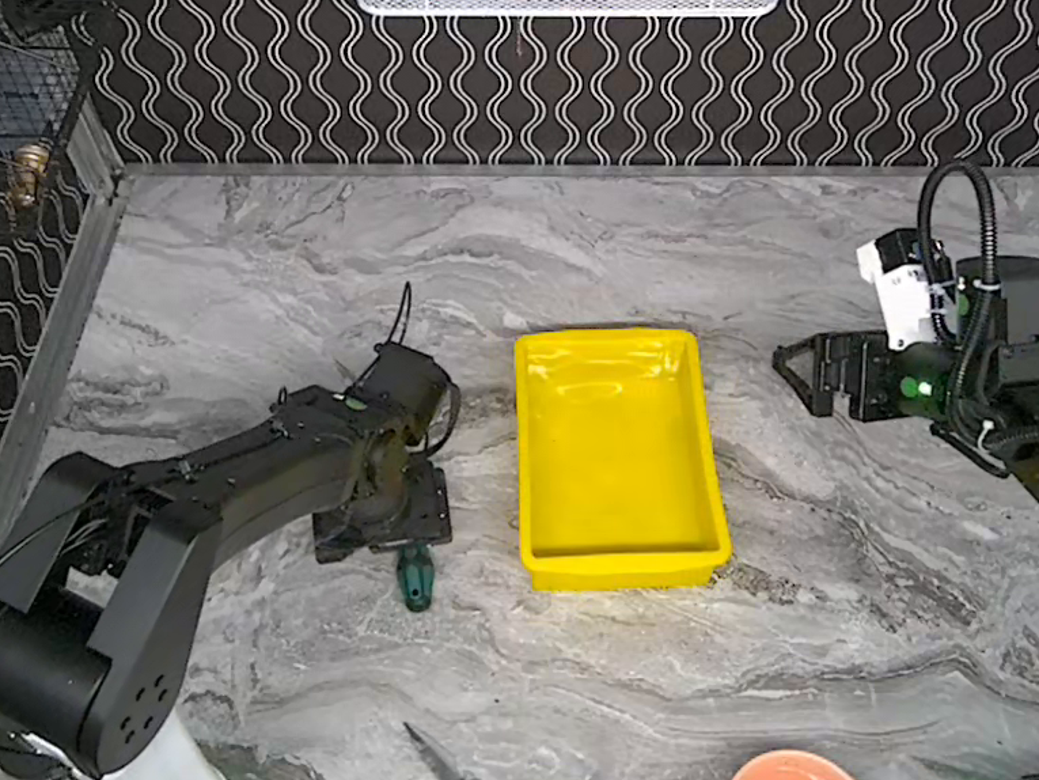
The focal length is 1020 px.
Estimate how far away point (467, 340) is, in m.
1.079
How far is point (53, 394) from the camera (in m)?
1.052
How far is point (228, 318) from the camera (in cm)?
110.3
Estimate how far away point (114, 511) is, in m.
0.511
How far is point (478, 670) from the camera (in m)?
0.862
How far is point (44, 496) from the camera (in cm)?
49.1
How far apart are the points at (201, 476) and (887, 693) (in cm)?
61.6
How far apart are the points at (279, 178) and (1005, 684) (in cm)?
92.3
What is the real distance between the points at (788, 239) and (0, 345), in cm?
86.4
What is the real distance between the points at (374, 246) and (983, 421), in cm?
70.7
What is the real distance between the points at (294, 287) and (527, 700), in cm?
51.2
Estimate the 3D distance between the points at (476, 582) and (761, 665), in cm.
25.6
